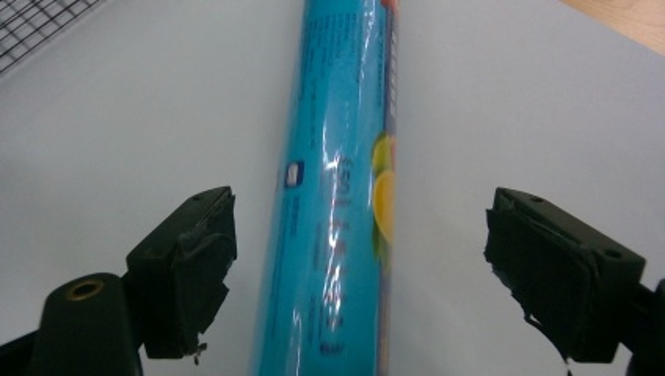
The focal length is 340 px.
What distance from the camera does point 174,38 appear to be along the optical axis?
24.5 cm

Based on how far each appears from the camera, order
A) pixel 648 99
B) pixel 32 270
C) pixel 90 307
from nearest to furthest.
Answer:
pixel 90 307 → pixel 32 270 → pixel 648 99

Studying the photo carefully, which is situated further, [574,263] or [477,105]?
[477,105]

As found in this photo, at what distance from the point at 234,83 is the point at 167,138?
57 mm

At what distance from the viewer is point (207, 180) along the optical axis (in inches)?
8.20

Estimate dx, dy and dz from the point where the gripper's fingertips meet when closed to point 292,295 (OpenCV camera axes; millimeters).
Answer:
(-23, 34, 14)

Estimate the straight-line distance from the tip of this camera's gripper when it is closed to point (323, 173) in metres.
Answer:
0.033

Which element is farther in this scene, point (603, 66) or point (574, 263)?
point (603, 66)

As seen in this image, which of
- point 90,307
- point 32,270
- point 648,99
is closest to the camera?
point 90,307

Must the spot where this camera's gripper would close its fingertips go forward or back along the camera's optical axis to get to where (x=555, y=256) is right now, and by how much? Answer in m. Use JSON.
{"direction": "back", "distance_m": 0.042}

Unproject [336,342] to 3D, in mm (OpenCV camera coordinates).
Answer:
(2, 54, 120)

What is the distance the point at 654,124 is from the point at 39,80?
0.407 metres

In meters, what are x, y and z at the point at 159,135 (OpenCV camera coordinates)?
(-0.112, -0.034, 0.220)

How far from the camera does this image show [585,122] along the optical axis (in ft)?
0.694

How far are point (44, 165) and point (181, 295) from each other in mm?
217

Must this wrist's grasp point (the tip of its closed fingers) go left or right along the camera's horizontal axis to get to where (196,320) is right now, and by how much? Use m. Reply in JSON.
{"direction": "left", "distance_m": 0.038}

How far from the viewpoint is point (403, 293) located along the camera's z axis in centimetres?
18.2

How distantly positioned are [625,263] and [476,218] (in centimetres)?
13.6

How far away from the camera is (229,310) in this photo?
183 millimetres

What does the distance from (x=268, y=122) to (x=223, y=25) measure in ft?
0.293

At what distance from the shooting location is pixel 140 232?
0.654 ft

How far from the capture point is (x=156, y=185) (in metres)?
0.208

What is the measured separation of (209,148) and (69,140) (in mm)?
94

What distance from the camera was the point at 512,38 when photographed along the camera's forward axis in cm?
23.5

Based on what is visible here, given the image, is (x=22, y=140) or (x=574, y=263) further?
(x=22, y=140)

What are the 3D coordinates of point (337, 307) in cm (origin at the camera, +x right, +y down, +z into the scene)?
(0.2, 4.4, 12.4)

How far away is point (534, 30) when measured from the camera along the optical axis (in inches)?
9.30
